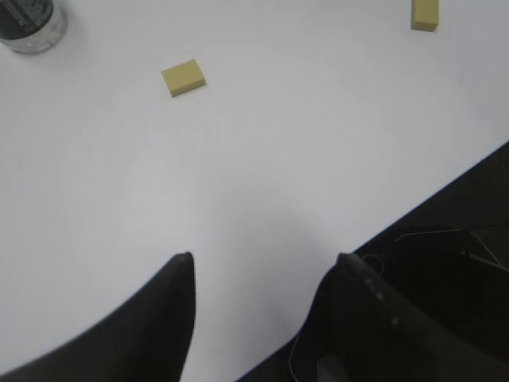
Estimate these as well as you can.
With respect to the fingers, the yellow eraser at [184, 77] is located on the left.
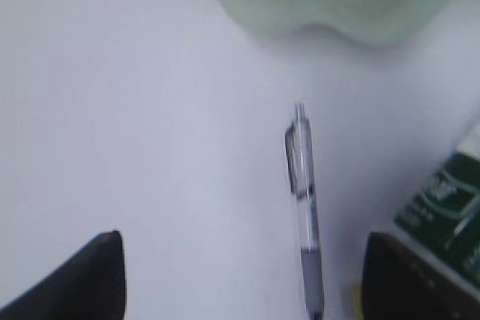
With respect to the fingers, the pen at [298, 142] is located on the right.
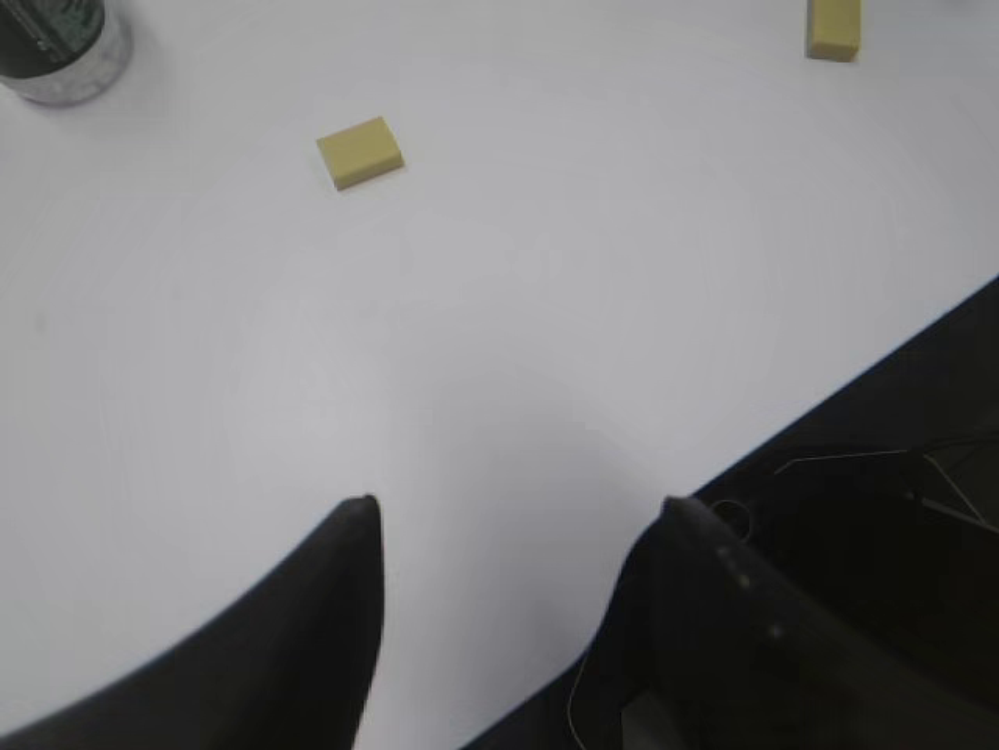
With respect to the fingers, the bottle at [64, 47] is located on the left.
